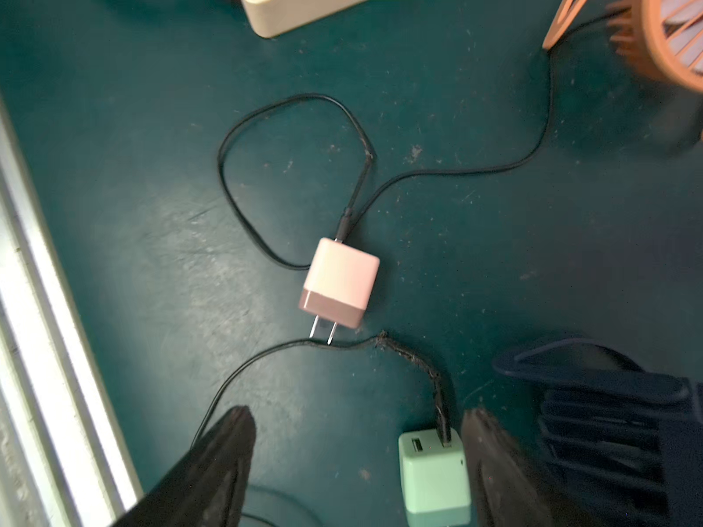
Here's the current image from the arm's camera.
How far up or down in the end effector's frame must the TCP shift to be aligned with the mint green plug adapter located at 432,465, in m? down: 0.101
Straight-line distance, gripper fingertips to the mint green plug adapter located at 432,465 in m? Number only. 0.122
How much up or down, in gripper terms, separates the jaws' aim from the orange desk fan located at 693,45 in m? up: 0.114
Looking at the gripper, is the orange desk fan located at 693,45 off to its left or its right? right
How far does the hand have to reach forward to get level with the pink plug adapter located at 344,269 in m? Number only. 0.102
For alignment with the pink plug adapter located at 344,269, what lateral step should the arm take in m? left: 0.006
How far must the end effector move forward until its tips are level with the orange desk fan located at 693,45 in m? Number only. 0.140
